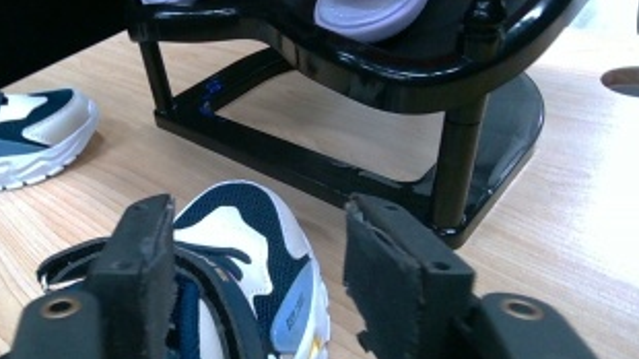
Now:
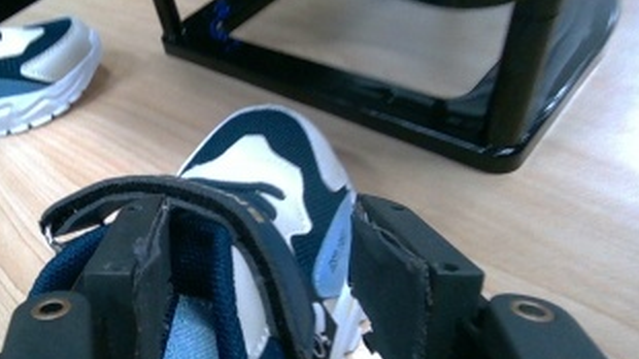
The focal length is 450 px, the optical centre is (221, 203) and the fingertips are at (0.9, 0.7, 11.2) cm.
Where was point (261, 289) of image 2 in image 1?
[221, 337]
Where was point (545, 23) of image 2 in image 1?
[470, 128]
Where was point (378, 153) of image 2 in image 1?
[340, 227]
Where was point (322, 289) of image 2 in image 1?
[279, 344]
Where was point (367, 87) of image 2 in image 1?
[335, 167]
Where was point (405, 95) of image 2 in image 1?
[367, 177]
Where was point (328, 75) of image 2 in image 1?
[301, 154]
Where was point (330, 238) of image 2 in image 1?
[289, 300]
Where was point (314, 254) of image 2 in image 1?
[273, 313]
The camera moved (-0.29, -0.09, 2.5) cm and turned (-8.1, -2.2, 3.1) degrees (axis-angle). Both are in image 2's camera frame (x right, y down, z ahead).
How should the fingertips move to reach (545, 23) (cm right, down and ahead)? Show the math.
In image 1: (470, 128)
Lens distortion: small
With the camera's turn undone = (470, 128) rotated by (8.1, 2.2, -3.1) degrees = (496, 43)
Parallax in x = 496 − 545 = -49 px
Pixels from centre = 496 − 221 = 275 px
Depth = (focal length × move right − pixels from centre × move ahead) / parallax = (450 × (-0.29) − 275 × 2.5) / (-49) = (-130.5 − 687.5) / (-49) = -818 / (-49) = 16.7 cm
Right of the camera ≈ 12.2 cm
Down from the camera ≈ -6.8 cm
Offset = (right, down, depth) − fingertips = (12.2, -6.8, 16.7) − (0.9, 0.7, 11.2) = (11.3, -7.5, 5.5) cm
Is that point where the fingertips would close? no
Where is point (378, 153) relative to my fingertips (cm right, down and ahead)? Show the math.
In image 1: (340, 227)
Lens distortion: small
With the camera's turn undone = (340, 227) rotated by (8.1, 2.2, -3.1) degrees = (359, 156)
Parallax in x = 359 − 378 = -19 px
Pixels from centre = 359 − 221 = 138 px
Depth = (focal length × move right − pixels from centre × move ahead) / parallax = (450 × (-0.29) − 138 × 2.5) / (-19) = (-130.5 − 345) / (-19) = -475.5 / (-19) = 25.0 cm
Right of the camera = (x − centre x) × depth / focal length = (378 − 221) × 25.0 / 450 = 8.7 cm
Down from the camera = (y − centre y) × depth / focal length = (153 − 203) × 25.0 / 450 = -2.8 cm
Offset = (right, down, depth) − fingertips = (8.7, -2.8, 25.0) − (0.9, 0.7, 11.2) = (7.8, -3.5, 13.8) cm
Is that point where the fingertips would close? no
